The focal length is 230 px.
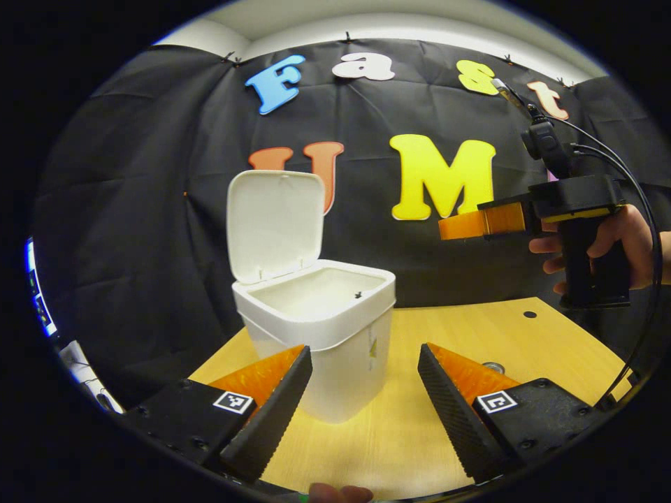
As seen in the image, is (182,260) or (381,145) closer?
(381,145)

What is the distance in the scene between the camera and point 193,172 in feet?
2.175

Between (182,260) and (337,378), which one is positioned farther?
(182,260)

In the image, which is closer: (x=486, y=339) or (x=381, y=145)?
(x=486, y=339)

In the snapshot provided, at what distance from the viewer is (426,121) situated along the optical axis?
542 mm

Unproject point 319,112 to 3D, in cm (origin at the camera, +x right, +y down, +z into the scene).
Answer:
(-7.4, -51.3, 59.7)

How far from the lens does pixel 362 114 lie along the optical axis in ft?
1.887

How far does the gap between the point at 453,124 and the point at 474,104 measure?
0.157 meters

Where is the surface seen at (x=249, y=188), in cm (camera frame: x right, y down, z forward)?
(-13.1, -10.6, 30.4)

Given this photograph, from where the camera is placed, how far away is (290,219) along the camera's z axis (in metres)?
0.382

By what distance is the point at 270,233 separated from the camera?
35.8cm

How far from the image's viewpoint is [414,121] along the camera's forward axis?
21.63 inches

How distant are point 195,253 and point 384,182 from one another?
712 millimetres

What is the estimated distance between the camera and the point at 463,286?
635 mm

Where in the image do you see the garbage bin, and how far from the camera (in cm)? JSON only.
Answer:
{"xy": [322, 336], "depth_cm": 21.6}

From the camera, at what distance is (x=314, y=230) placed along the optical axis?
1.427 feet

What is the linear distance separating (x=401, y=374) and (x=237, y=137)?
3.109 feet

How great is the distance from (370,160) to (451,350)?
2.081 ft
